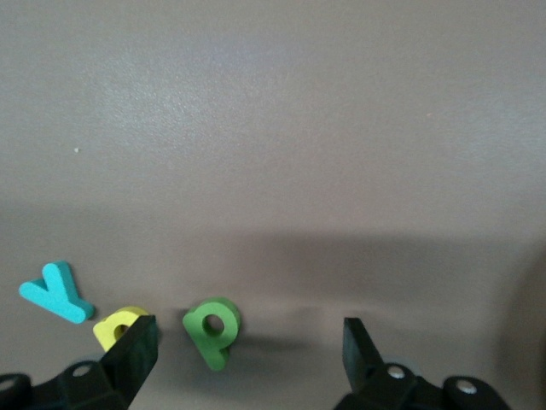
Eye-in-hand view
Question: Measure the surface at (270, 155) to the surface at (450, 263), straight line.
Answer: Straight line: 104 millimetres.

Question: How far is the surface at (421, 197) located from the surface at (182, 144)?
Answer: It's about 120 millimetres.

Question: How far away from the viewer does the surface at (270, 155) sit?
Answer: Roughly 161 millimetres from the viewpoint.

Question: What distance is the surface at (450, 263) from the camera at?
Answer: I'd estimate 163 millimetres.

